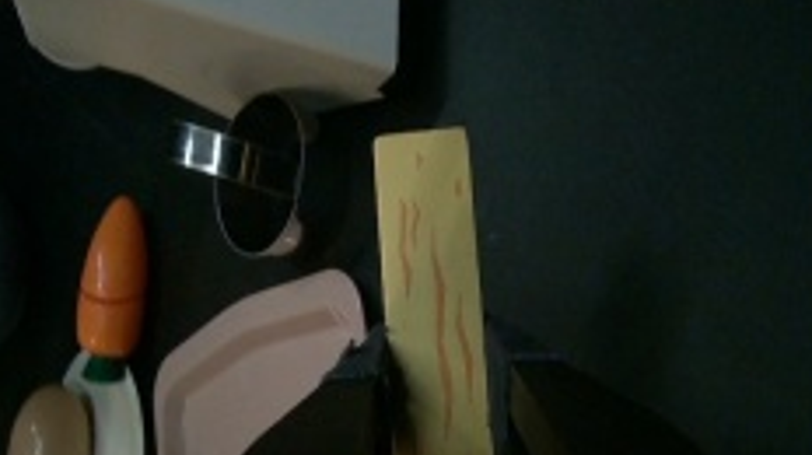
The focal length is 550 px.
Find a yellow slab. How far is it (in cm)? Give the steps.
Pixel: (425, 180)
Endpoints: (389, 329), (480, 323)
Size in the image = sqrt((480 - 389)^2 + (329 - 323)^2) = 91 px
Physical size ≈ 2.1 cm
Distance from the camera = focal length * physical size / size in the image = 550 * 2.1 / 91 = 12.7 cm
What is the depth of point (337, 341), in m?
0.253
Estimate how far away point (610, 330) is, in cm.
19.2
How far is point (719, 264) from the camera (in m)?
0.175
